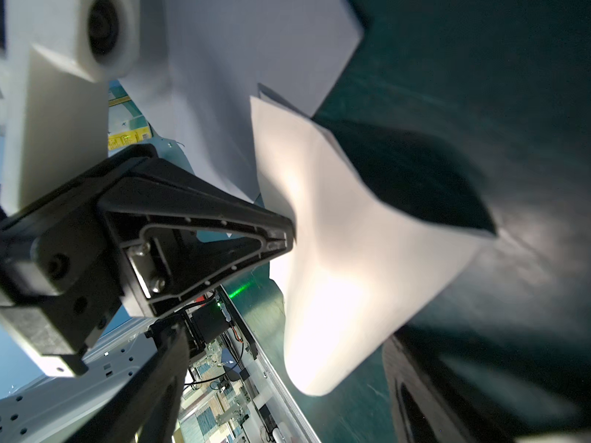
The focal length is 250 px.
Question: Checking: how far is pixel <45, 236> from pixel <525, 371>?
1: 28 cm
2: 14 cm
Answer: 2: 14 cm

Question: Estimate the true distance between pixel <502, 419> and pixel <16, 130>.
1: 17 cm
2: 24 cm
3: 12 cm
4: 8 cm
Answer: 1: 17 cm

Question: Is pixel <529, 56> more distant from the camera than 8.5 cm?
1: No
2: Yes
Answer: 1: No

